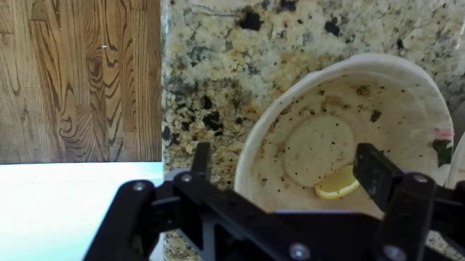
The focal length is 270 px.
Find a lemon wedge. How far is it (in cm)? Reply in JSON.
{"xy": [336, 184], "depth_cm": 28.7}
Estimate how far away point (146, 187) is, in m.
0.107
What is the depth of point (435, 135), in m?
0.245
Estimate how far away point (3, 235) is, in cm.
87.2
